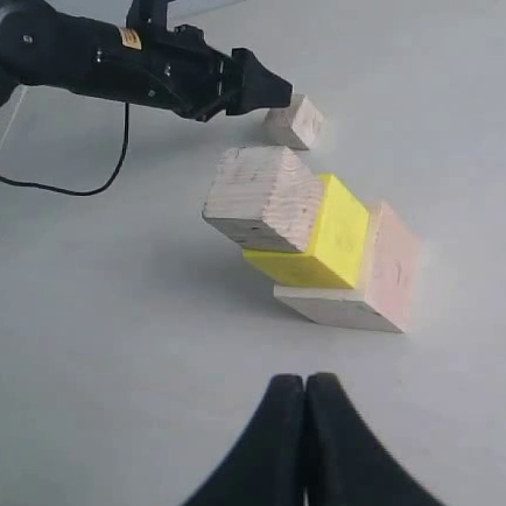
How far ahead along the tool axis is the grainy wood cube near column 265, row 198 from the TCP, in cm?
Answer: About 21.7 centimetres
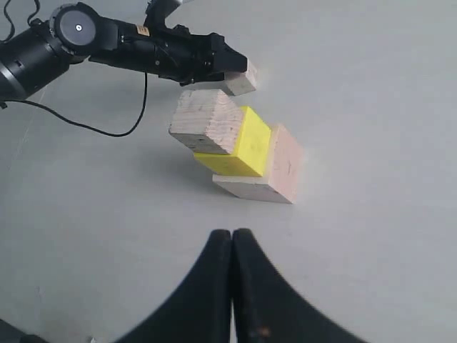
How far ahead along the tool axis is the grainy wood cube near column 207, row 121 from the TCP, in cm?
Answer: About 21.7 centimetres
